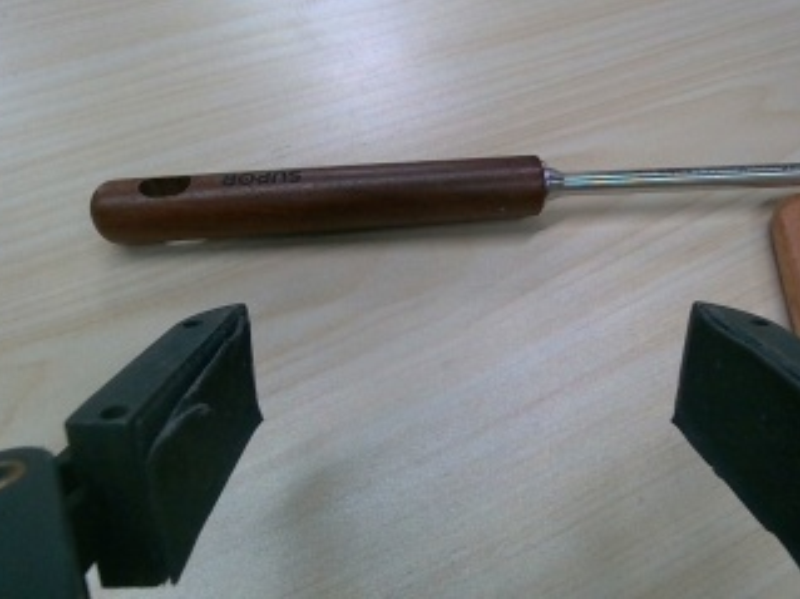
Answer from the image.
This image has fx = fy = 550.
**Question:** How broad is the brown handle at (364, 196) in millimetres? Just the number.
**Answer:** 17

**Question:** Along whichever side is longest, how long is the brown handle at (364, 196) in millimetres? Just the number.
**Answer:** 125

